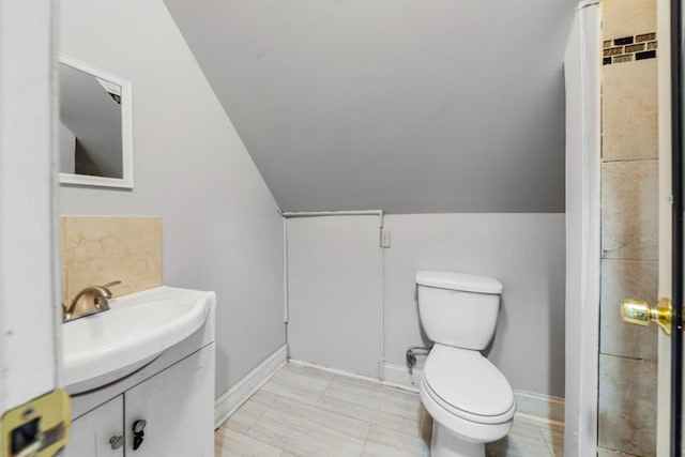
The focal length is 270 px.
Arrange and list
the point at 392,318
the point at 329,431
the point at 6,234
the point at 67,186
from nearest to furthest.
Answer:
the point at 6,234, the point at 67,186, the point at 329,431, the point at 392,318

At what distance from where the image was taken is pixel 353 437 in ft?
4.45

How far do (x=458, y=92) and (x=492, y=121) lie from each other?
211 millimetres

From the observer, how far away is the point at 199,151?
1320 millimetres

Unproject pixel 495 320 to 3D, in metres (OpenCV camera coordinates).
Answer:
(0.80, 0.48, 1.43)

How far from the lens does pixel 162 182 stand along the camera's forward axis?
116 centimetres

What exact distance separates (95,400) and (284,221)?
4.62ft

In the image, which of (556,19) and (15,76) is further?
(556,19)

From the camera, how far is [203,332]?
3.32 feet

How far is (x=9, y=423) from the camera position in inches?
7.9

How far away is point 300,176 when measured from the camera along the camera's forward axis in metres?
1.68

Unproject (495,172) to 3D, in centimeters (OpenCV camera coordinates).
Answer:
(77, -28, 138)

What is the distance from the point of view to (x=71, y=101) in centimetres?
92

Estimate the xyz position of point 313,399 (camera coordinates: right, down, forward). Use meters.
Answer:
(-0.17, 1.02, 1.62)

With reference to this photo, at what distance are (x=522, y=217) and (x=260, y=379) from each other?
1841 millimetres

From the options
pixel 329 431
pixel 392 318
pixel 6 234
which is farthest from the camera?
pixel 392 318

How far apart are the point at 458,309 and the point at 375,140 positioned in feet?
3.24

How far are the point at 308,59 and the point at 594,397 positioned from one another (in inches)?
63.0

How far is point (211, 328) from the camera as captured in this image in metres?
1.03

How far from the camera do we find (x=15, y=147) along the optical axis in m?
0.21

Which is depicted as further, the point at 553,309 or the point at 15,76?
the point at 553,309

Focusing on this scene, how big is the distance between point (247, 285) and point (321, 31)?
4.43 feet

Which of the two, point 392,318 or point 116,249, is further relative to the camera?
point 392,318
